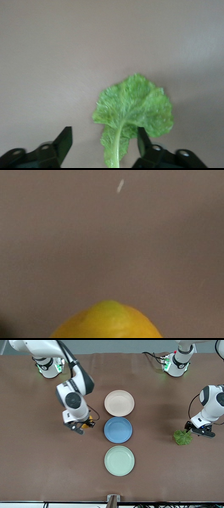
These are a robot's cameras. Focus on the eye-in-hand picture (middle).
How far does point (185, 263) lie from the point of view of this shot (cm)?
29.5
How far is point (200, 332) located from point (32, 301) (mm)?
158
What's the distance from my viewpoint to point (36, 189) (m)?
0.279
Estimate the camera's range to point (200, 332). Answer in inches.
12.2
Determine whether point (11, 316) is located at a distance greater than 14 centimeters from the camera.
Yes.
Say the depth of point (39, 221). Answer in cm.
28.5
